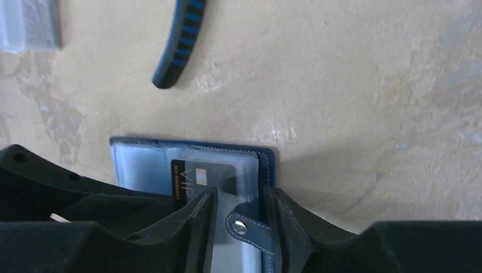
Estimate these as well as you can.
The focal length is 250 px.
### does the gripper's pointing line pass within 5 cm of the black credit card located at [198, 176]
Yes.

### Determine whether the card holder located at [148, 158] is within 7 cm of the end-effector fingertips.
No.

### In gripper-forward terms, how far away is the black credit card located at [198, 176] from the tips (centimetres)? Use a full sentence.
Along the tool axis, the black credit card located at [198, 176] sits beyond the tool tip by 1.6 cm.

